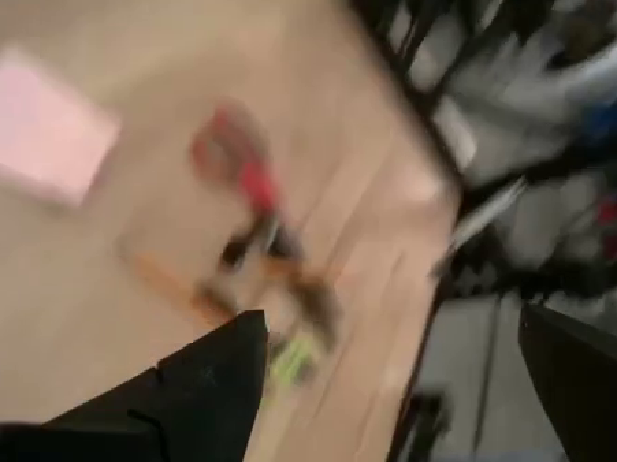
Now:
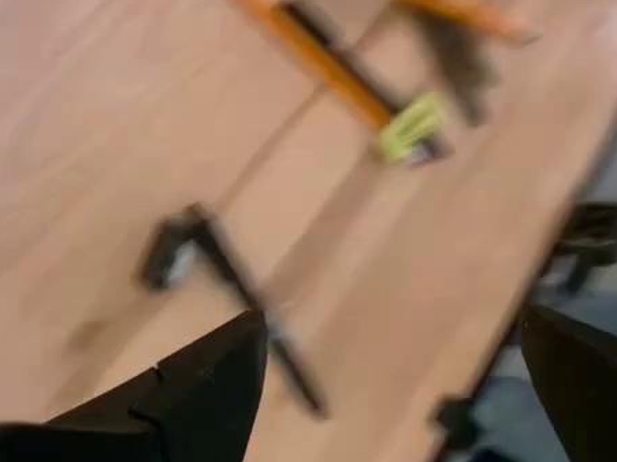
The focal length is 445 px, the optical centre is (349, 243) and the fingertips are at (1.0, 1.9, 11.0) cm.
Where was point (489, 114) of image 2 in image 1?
[339, 339]
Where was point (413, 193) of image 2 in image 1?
[296, 406]
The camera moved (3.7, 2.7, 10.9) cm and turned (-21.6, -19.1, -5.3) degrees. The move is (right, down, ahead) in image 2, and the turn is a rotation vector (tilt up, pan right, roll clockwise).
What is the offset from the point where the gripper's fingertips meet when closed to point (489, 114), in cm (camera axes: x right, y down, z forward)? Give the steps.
In image 1: (339, 339)
Lens distortion: small
Without the rotation = (339, 339) rotated by (21.6, 19.1, 5.3) degrees = (492, 174)
Disparity in y = 174 - 114 = 60 px
Pixels from centre = 174 - 243 = -69 px
Depth = (focal length * move down - pixels from centre * move ahead) / disparity = (445 * 2.7 - (-69) * 10.9) / 60 = (1201.5 - (-752.1)) / 60 = 1953.6 / 60 = 32.6 cm
Right of the camera = (x - centre x) * depth / focal length = (489 - 349) * 32.6 / 445 = 10.3 cm
Down from the camera = (y - centre y) * depth / focal length = (114 - 243) * 32.6 / 445 = -9.5 cm
Offset = (right, down, depth) - fingertips = (10.3, -9.5, 32.6) - (1.0, 1.9, 11.0) = (9.3, -11.4, 21.6) cm
Between the fingers? no
